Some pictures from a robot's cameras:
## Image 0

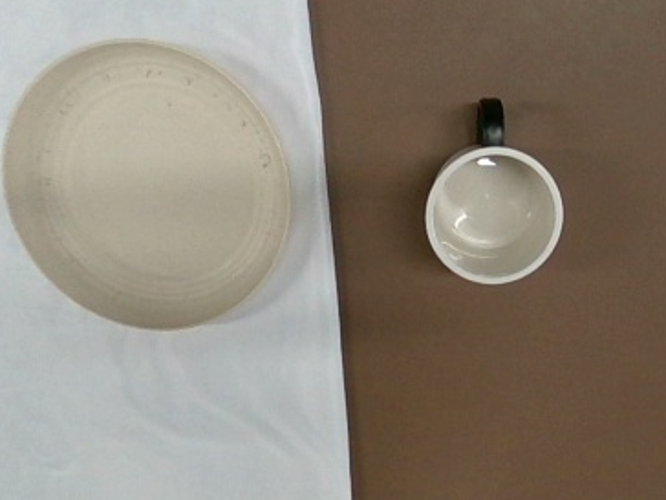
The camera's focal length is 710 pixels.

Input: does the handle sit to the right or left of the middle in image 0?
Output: Right.
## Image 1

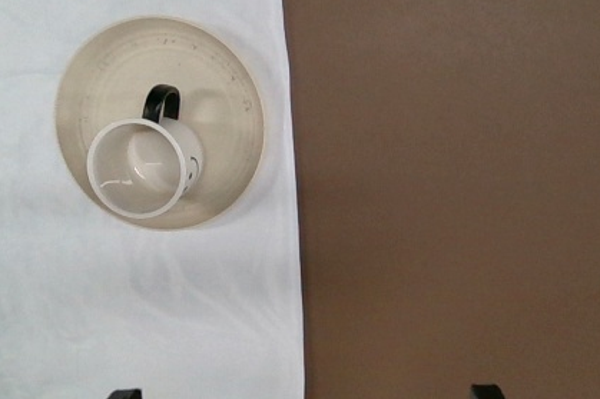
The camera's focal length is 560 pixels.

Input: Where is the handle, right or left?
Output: Left.
